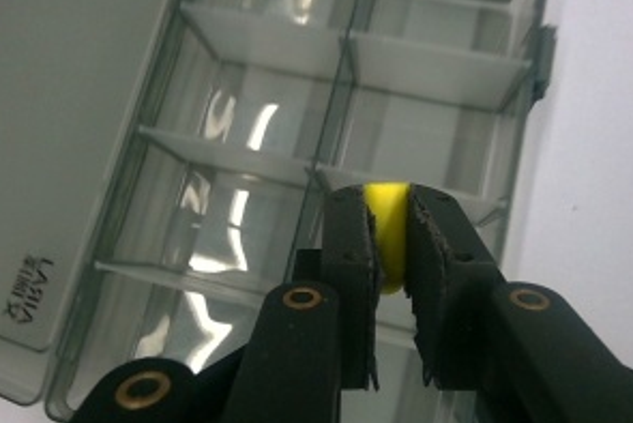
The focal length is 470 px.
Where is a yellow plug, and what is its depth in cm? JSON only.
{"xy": [385, 194], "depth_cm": 9.1}
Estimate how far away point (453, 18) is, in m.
0.205
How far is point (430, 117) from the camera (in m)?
0.197
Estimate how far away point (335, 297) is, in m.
0.068
